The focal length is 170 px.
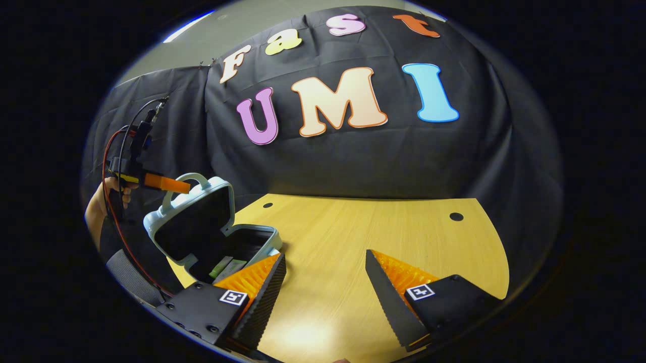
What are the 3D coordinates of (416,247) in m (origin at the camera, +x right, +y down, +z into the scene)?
(0.267, 0.200, 0.377)

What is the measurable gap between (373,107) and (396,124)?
0.395 feet

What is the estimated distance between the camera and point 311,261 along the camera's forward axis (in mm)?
414

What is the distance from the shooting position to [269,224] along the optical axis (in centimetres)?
63.8

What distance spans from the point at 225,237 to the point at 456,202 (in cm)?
93.0

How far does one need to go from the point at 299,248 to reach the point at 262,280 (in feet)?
1.347

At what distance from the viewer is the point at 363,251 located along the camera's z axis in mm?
419

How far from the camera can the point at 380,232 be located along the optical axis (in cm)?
48.5

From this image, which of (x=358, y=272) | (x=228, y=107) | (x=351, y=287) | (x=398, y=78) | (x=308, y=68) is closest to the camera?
(x=351, y=287)

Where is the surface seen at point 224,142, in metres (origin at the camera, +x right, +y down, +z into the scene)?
(-0.641, -0.318, 0.875)

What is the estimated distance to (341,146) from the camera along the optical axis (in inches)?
25.45

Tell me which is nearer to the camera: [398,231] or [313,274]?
[313,274]

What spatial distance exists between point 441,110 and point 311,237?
73.7 cm

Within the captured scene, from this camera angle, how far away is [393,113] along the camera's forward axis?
0.519 m

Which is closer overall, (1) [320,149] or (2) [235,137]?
(1) [320,149]

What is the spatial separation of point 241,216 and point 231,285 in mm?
757

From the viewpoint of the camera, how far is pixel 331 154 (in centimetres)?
67.8

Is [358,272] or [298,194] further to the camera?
[298,194]

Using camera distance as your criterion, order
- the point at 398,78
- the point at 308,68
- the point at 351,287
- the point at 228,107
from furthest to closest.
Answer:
the point at 228,107 → the point at 308,68 → the point at 398,78 → the point at 351,287

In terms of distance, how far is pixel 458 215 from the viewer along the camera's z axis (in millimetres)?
438

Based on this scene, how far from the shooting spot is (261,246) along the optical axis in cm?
48.9

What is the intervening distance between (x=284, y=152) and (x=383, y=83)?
1.885 ft

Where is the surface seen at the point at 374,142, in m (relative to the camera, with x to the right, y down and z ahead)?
(0.199, -0.194, 0.592)
